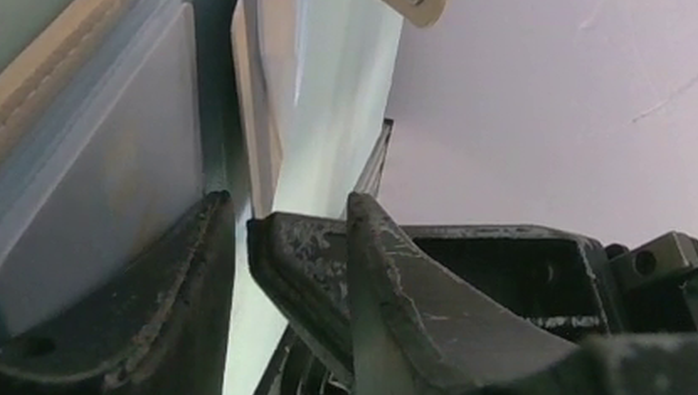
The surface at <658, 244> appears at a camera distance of 18.4 cm.
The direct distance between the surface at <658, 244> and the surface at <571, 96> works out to 54.9 cm.
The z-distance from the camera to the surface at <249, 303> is 25.6 cm.
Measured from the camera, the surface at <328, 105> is 33.1 cm away.
